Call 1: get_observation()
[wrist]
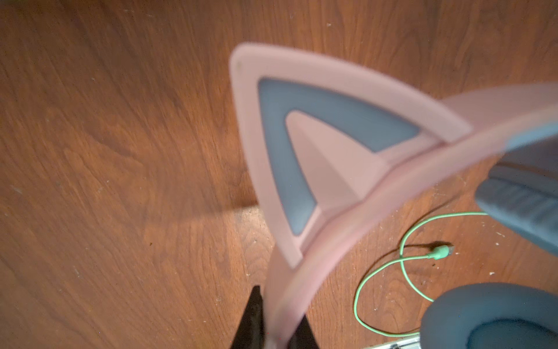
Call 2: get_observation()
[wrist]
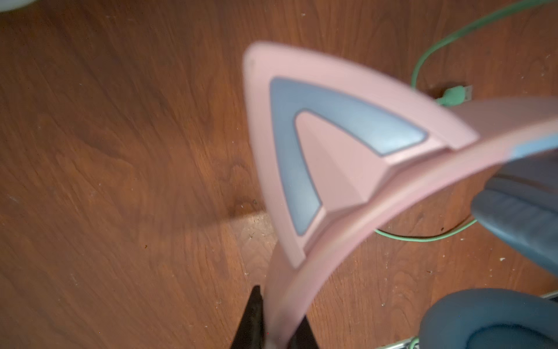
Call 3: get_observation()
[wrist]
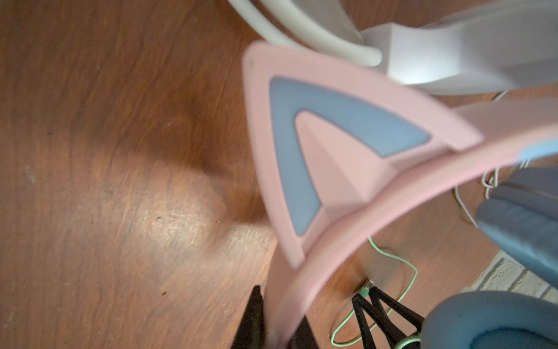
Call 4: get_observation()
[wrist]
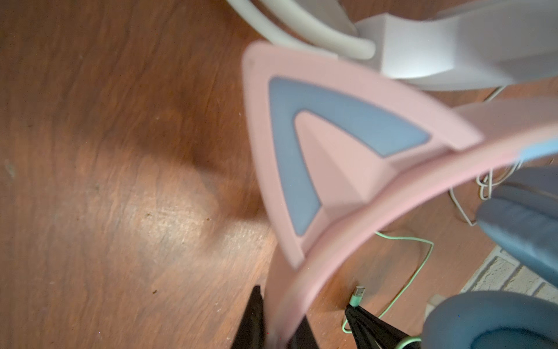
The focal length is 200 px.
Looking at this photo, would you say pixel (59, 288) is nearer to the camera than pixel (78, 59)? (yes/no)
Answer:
no
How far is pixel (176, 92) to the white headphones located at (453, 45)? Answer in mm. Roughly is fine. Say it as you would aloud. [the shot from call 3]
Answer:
one hundred twenty-one millimetres
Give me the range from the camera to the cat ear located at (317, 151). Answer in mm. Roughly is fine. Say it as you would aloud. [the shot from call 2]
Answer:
fifty-seven millimetres
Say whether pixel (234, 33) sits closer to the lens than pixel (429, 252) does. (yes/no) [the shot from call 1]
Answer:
yes
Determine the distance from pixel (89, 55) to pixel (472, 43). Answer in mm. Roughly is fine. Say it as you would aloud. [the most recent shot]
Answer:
one hundred fifty millimetres
